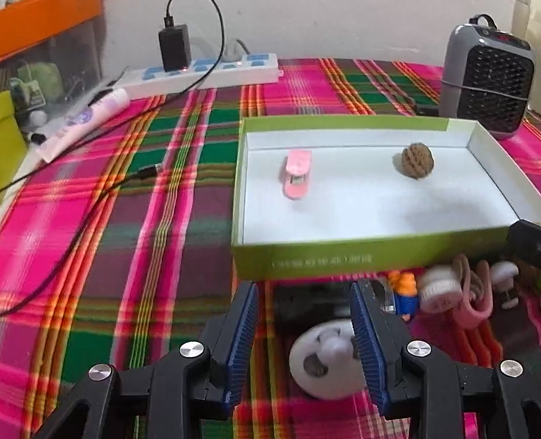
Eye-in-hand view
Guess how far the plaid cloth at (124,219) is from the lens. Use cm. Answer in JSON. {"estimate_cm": 23.8}
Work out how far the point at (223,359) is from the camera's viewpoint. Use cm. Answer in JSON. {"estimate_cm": 7.6}
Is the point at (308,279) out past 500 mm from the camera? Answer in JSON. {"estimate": false}
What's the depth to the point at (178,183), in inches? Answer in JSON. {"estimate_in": 10.3}
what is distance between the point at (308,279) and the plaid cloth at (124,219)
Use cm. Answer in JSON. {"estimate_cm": 15.5}
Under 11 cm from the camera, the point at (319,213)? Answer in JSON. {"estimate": false}
